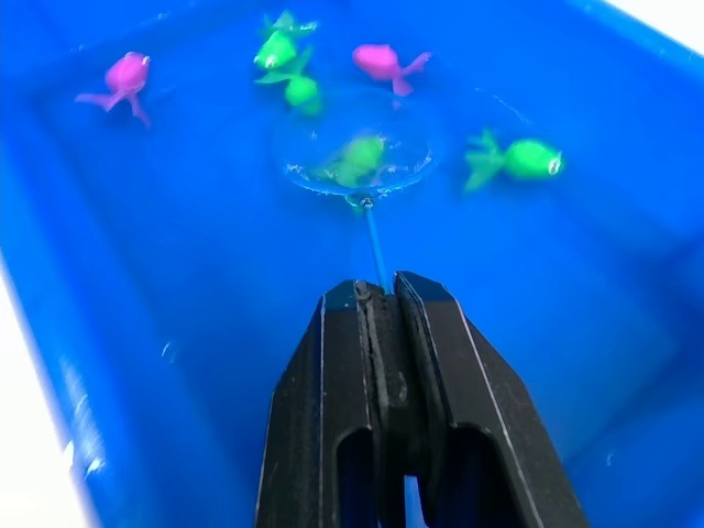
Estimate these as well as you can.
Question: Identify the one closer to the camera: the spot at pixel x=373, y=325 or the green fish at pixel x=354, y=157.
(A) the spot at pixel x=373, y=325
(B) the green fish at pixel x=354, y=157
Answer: (A) the spot at pixel x=373, y=325

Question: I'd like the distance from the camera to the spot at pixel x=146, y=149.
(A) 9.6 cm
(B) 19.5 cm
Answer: (B) 19.5 cm

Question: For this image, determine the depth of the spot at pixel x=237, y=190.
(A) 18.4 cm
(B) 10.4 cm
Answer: (A) 18.4 cm

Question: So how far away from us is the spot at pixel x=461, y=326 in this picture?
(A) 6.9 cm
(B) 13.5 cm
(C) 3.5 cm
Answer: (A) 6.9 cm

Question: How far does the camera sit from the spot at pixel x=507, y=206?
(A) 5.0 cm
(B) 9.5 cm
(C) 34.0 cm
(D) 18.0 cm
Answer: (D) 18.0 cm

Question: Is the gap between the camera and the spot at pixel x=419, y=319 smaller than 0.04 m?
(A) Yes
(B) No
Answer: (B) No

